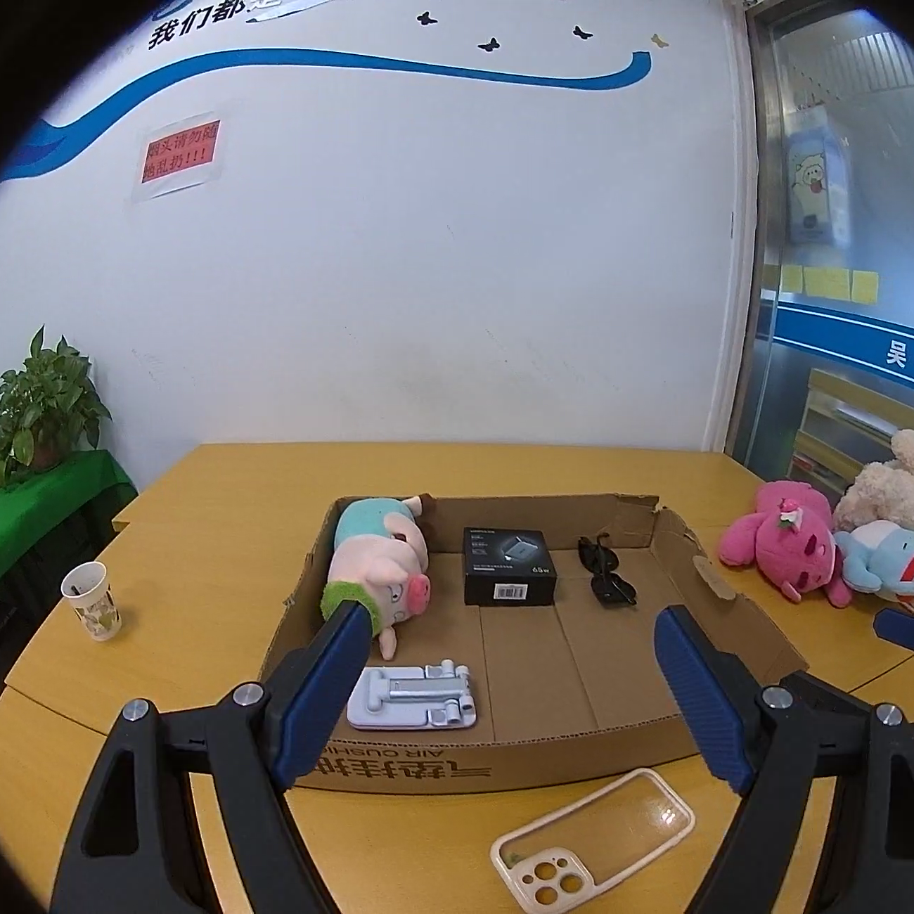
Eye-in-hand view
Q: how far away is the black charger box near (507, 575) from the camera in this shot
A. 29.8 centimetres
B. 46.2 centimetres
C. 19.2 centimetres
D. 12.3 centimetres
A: B.
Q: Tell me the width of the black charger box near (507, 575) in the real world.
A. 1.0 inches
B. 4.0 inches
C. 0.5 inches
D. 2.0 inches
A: B.
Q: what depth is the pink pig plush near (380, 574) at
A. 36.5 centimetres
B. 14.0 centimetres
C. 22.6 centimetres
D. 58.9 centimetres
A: A.
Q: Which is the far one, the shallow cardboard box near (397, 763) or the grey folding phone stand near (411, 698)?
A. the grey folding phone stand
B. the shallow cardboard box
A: A.
